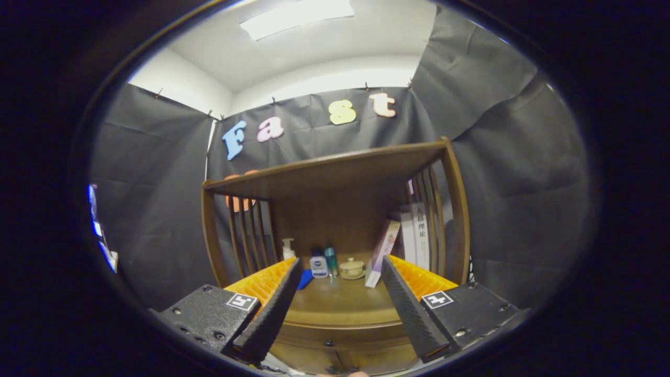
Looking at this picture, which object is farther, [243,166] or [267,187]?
[243,166]

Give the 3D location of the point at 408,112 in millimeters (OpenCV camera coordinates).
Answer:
(526, -697, 1086)

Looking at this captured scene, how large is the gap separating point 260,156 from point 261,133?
10.04 inches

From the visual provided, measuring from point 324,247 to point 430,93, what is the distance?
130.7 centimetres

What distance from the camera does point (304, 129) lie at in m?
1.154

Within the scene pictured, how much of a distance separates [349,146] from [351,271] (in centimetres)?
88.3

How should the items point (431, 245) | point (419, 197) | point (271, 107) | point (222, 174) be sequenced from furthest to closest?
point (271, 107) → point (222, 174) → point (419, 197) → point (431, 245)

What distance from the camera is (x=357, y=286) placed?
17.63 inches

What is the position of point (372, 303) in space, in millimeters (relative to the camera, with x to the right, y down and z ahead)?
(84, 328, 328)

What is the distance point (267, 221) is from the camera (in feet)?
2.054

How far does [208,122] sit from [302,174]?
63.44 inches

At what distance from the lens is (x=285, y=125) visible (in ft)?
3.863

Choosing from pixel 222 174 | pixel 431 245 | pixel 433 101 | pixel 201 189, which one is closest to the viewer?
pixel 201 189

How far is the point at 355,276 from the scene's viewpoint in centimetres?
49.9

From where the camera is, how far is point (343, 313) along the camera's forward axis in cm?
29.4

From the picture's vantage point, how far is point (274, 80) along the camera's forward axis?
4.750 ft

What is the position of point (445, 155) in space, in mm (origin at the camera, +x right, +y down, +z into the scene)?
(209, -80, 278)

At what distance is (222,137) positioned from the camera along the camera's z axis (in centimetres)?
120.9

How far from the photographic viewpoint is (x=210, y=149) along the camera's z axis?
3.818 feet

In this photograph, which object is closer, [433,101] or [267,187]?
[267,187]

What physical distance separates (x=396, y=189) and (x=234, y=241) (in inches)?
22.78

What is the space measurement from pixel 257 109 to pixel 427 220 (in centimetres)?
163.3

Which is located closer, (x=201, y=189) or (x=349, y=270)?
(x=201, y=189)
